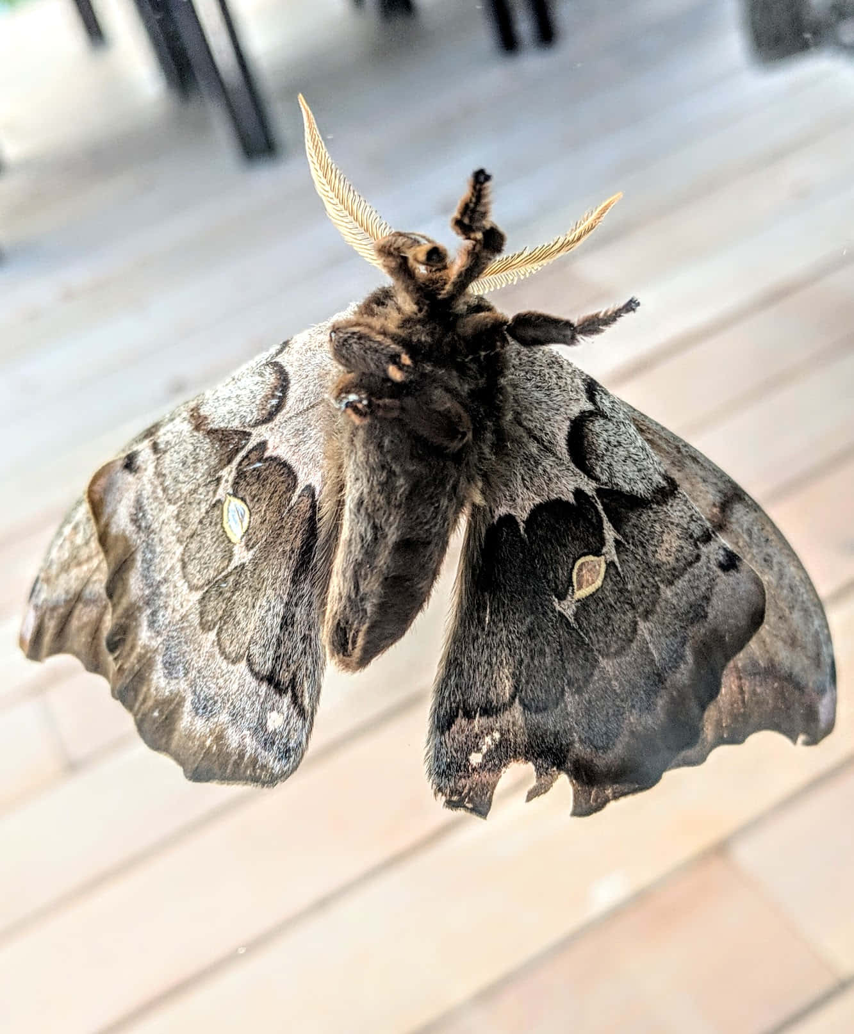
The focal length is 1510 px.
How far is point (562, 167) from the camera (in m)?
0.276
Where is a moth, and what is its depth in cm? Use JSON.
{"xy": [369, 519], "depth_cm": 21.0}
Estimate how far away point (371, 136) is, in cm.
26.6
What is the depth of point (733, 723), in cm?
21.9
